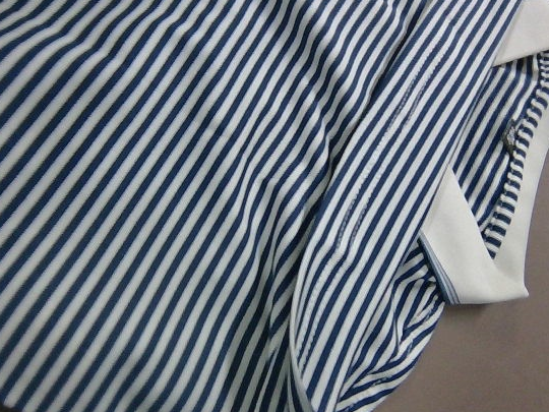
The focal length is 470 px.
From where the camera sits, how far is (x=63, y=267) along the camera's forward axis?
163 mm

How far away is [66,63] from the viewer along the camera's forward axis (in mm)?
169

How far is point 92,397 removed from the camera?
6.39 inches

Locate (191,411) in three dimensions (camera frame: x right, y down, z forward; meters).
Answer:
(-0.030, 0.075, 0.172)

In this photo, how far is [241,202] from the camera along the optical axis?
0.191 meters

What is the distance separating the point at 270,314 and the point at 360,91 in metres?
0.108

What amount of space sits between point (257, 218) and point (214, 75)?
6.2 cm

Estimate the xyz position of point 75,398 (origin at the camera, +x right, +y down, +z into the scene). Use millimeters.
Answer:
(-68, 66, 161)

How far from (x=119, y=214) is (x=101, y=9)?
0.081 metres

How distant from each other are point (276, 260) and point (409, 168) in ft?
0.250

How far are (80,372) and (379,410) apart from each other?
0.409ft

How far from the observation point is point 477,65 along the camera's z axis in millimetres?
242

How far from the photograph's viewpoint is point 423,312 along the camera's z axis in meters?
0.219

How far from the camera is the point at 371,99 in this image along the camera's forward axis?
0.722ft

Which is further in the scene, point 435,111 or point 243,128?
point 435,111

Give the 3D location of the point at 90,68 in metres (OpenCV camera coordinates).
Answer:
(-0.067, -0.050, 0.173)

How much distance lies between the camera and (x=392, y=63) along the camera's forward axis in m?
0.232

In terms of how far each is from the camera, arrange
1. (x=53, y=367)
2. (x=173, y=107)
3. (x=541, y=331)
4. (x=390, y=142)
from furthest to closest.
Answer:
(x=541, y=331)
(x=390, y=142)
(x=173, y=107)
(x=53, y=367)

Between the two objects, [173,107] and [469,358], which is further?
[469,358]

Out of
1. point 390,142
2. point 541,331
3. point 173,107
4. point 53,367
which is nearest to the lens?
point 53,367

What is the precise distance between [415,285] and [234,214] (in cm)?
9.4

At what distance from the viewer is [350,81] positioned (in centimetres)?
21.4

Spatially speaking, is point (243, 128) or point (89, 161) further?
point (243, 128)
